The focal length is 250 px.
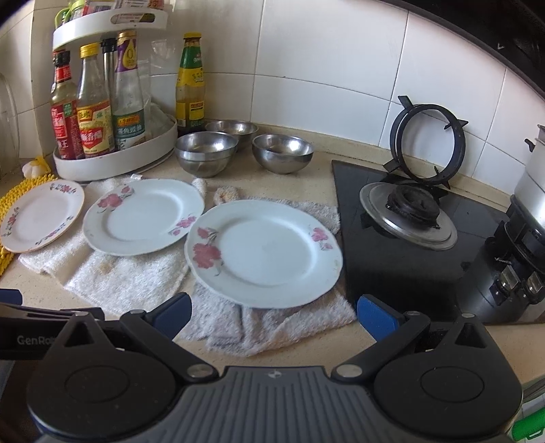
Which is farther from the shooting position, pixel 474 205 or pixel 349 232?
pixel 474 205

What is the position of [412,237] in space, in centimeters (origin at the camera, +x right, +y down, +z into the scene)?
(20.9, 0.2, 34.6)

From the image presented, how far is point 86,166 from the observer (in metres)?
0.34

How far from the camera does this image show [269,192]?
40.7 cm

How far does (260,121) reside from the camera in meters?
0.57

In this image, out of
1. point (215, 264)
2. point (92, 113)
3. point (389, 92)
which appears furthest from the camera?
point (389, 92)

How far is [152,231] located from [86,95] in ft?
0.87

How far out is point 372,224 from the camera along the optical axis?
0.36 m

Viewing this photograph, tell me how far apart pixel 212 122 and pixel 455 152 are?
58.9 cm

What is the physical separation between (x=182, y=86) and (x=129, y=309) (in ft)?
1.51

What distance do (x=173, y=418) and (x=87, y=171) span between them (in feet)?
1.51

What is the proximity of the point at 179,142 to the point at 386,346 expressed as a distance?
0.44 m

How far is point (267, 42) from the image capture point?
1.463 feet

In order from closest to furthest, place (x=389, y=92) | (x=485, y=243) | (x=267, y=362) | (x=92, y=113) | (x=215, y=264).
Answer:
(x=267, y=362)
(x=215, y=264)
(x=92, y=113)
(x=485, y=243)
(x=389, y=92)

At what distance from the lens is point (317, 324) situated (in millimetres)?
222

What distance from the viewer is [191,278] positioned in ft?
0.84

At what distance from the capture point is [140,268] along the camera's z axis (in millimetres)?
250

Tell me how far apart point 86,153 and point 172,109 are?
294 mm

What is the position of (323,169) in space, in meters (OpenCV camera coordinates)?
(0.101, -0.135, 0.503)

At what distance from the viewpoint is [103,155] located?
0.35 m

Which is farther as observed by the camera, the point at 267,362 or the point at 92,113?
the point at 92,113

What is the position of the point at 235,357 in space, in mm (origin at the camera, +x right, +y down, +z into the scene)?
(-32, 103, 196)

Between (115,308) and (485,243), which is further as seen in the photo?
(485,243)
